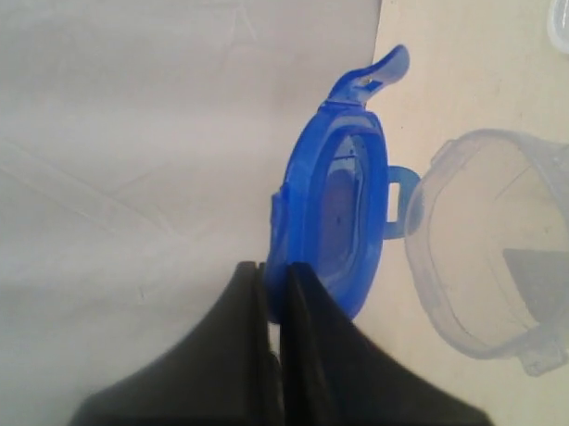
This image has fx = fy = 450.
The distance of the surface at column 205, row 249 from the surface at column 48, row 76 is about 25.6 cm.
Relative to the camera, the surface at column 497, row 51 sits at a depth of 37.7 cm.
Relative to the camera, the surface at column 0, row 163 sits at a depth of 48.0 cm.
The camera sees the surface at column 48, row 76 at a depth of 47.7 cm.
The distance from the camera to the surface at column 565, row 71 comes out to 31.7 cm.
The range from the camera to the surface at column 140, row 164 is 52.0 cm.
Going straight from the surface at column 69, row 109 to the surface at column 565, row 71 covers 45.9 cm.
